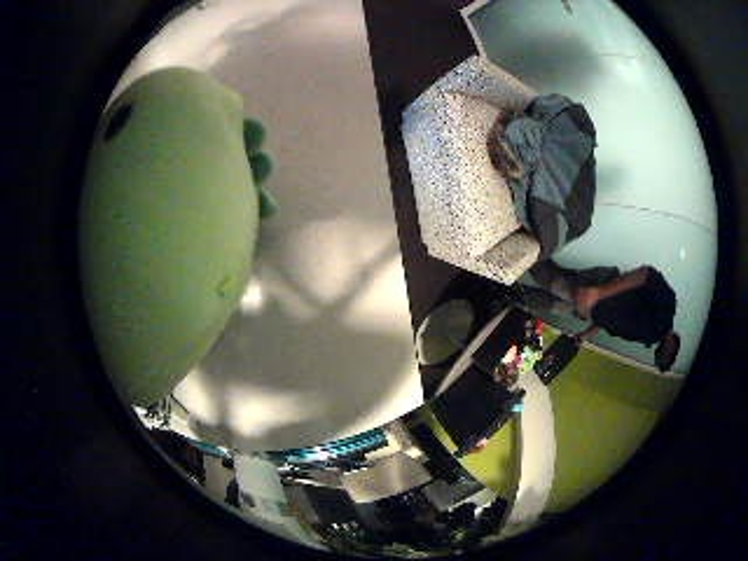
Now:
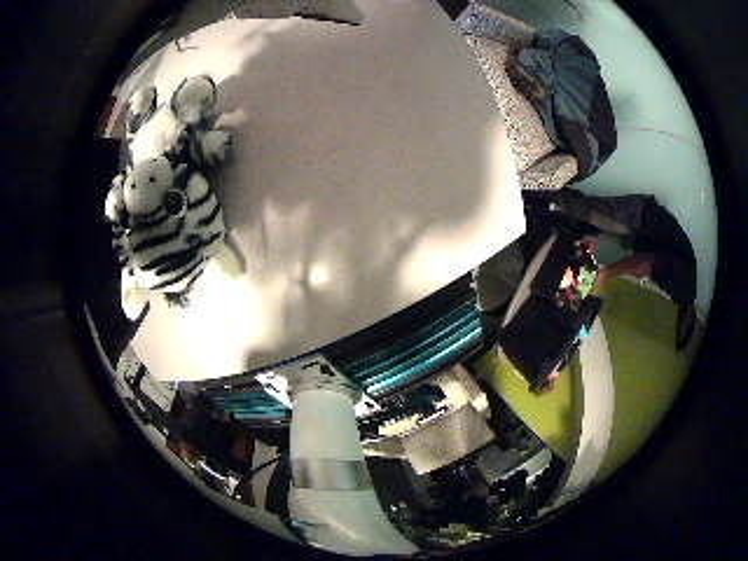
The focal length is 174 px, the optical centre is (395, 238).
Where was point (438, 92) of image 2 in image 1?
[310, 337]
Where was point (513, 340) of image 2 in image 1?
[444, 409]
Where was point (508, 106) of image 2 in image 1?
[475, 185]
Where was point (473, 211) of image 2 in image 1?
[353, 414]
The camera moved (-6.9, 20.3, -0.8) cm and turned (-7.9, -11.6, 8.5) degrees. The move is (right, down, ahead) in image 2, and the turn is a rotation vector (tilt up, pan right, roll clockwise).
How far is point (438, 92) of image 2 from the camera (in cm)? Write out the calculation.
Same point in image 1: (310, 337)
Lens distortion: too large to triangulate
Depth by eye ~ 13.4 cm
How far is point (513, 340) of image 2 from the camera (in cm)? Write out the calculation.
Same point in image 1: (444, 409)
Lens distortion: too large to triangulate
Depth by eye ~ 63.4 cm
